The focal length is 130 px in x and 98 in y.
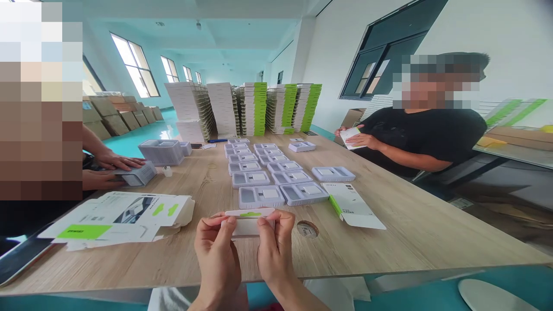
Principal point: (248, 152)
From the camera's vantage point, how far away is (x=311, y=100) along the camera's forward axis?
1032mm

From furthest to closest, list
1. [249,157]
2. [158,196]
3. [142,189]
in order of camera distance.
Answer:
[249,157] > [142,189] > [158,196]

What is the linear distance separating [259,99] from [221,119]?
31.4 centimetres

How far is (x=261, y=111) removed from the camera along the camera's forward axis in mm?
958

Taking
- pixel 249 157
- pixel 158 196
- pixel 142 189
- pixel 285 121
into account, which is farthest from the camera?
pixel 285 121

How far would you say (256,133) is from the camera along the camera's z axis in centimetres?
106.8

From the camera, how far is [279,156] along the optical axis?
706mm

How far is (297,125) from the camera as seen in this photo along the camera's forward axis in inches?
46.02

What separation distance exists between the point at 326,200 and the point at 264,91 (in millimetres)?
886

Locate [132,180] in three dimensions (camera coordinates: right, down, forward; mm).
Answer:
(-430, 135, 495)

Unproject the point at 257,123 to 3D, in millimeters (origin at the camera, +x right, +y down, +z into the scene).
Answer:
(67, -292, 998)

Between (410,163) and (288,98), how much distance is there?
0.85 metres

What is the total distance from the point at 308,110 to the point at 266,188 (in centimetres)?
97.1

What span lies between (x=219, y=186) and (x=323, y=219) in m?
0.36

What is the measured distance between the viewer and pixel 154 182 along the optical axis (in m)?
0.55

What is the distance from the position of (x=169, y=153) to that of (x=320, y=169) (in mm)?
684

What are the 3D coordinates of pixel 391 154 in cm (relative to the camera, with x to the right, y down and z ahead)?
(68.9, 0.6, 64.8)

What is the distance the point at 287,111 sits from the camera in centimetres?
106.8

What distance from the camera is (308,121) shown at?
45.07 inches

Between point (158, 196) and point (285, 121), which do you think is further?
point (285, 121)

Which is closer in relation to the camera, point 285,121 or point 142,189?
point 142,189

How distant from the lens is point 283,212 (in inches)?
8.98
